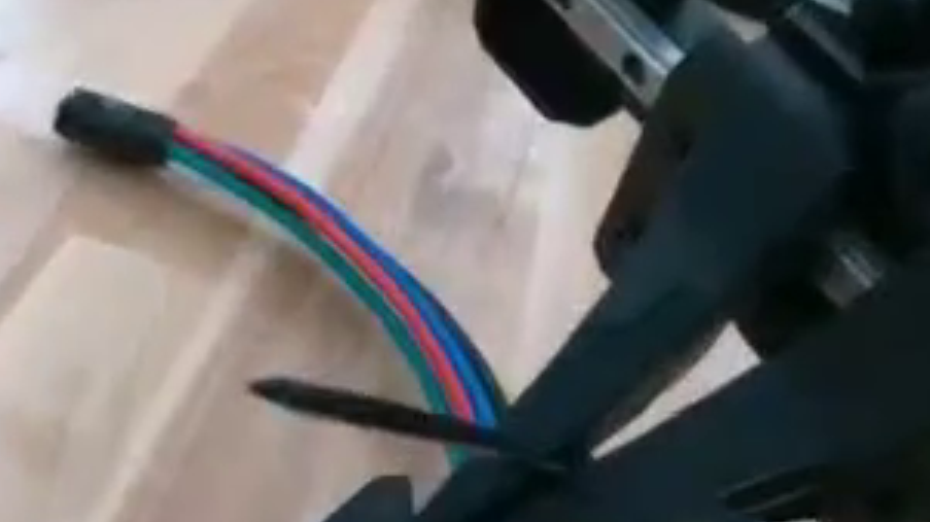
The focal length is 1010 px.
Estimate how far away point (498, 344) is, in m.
0.299
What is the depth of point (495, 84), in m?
0.415
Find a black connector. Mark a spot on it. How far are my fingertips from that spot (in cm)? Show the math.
Where the fingertips would meet: at (524, 506), depth ≈ 10.9 cm
Black connector: at (106, 125), depth ≈ 29.9 cm
Forward = object depth - fingertip depth = 29.9 - 10.9 = 19.0 cm
Right of the fingertips ≈ -10.6 cm
Down from the fingertips ≈ -8.2 cm
Total distance = sqrt(forward^2 + right^2 + down^2) = sqrt(19.0^2 + (-10.6)^2 + (-8.2)^2) = 23.3 cm
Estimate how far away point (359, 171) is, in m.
0.344
